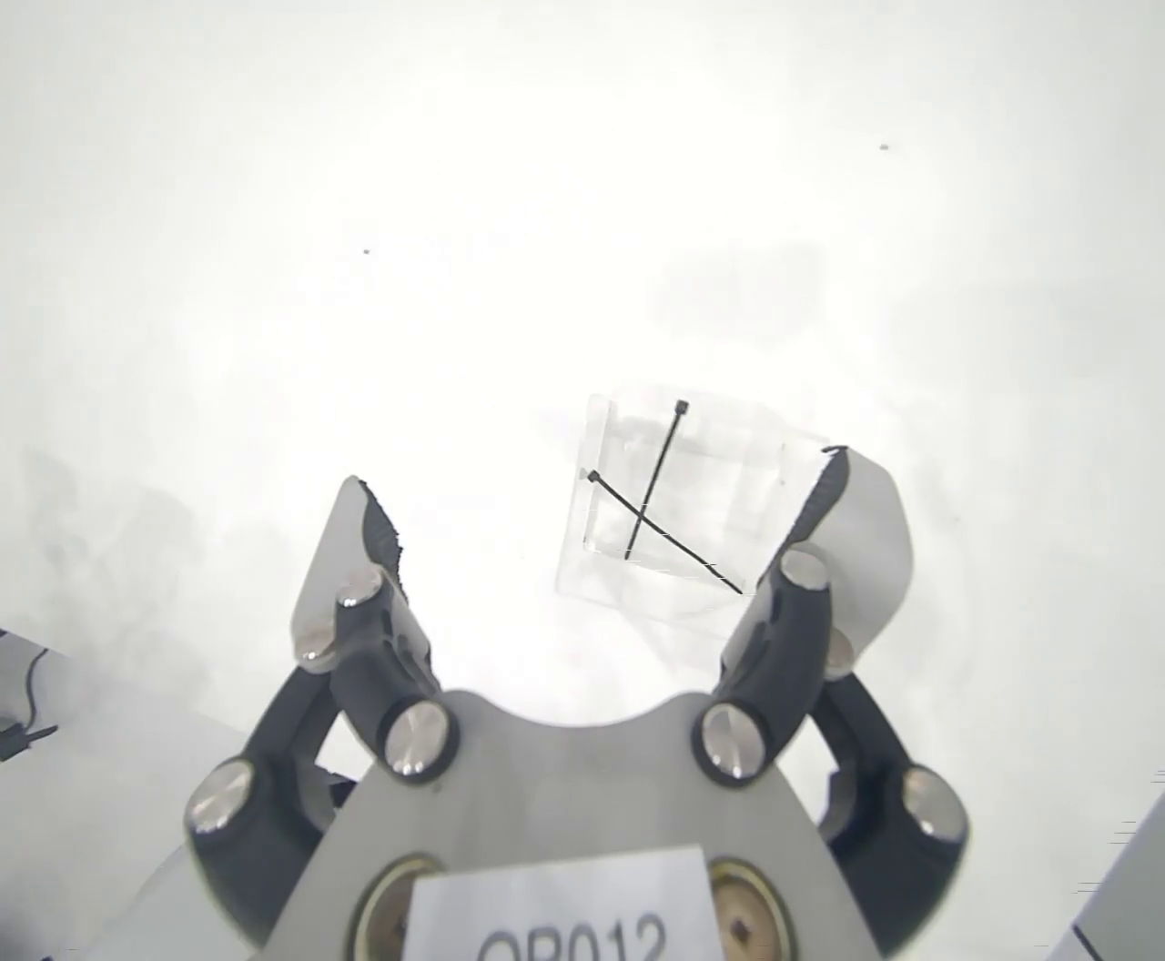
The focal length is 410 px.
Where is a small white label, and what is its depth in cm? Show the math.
Pixel: (644, 905)
Edges: (411, 903), (712, 903)
Size in pixels = 712 - 411 = 301 px
Physical size: about 3.3 cm
Distance = focal length * physical size / size in pixels = 410 * 3.3 / 301 = 4.5 cm
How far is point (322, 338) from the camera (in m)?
0.228
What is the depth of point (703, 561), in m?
0.208
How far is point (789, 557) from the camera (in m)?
0.085
